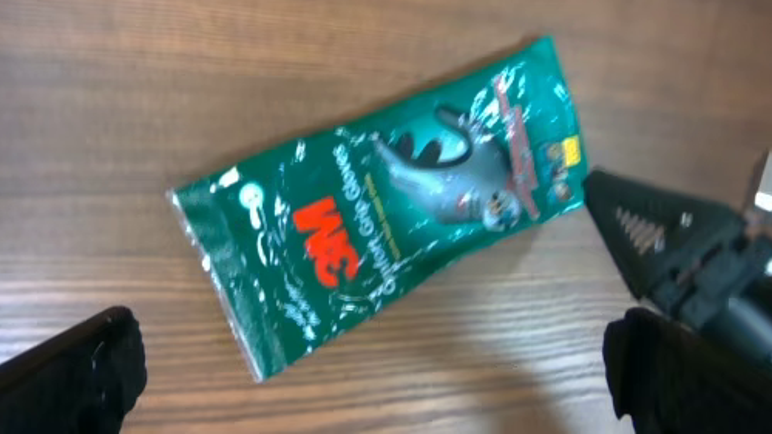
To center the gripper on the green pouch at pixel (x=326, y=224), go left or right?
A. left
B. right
A.

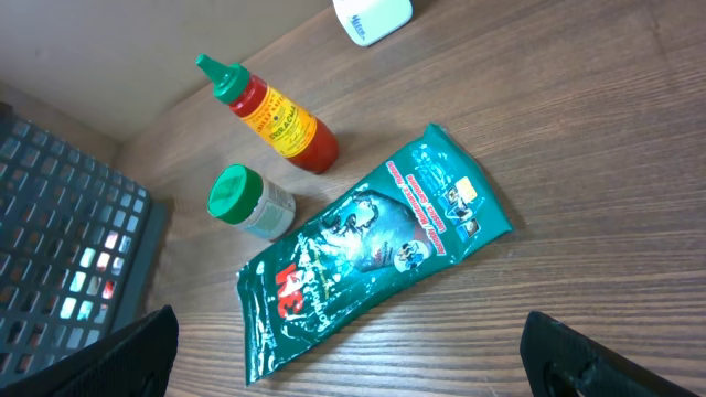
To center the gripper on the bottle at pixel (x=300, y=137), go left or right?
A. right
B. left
B.

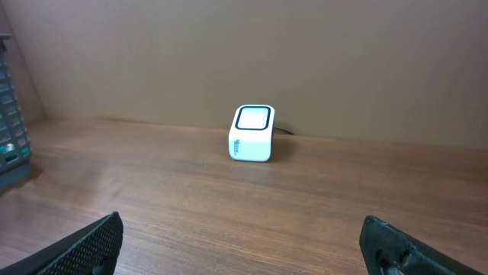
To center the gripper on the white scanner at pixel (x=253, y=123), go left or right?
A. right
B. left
A.

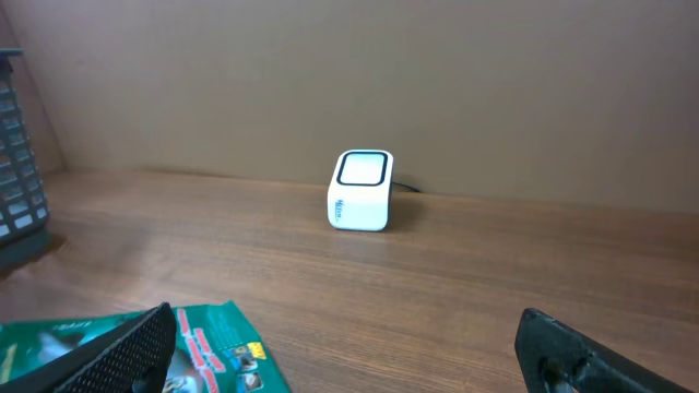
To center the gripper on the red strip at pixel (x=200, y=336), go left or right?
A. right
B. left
B.

